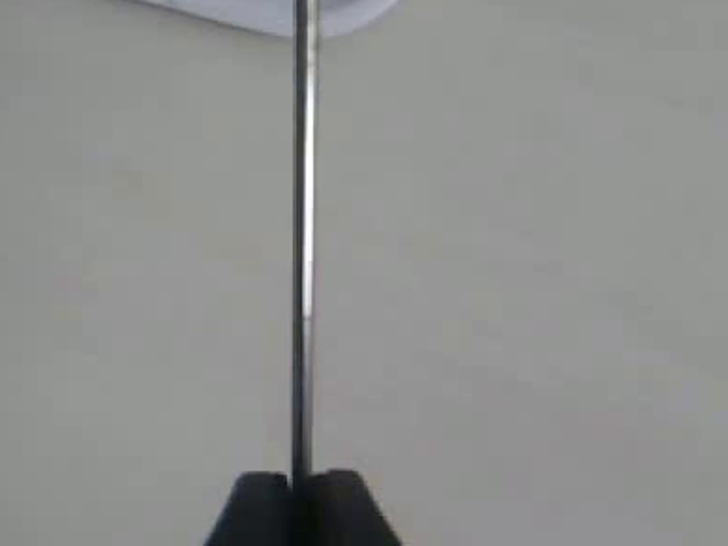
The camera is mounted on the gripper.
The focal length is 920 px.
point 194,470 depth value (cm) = 26.1
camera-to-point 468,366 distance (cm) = 25.4
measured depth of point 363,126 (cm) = 25.5
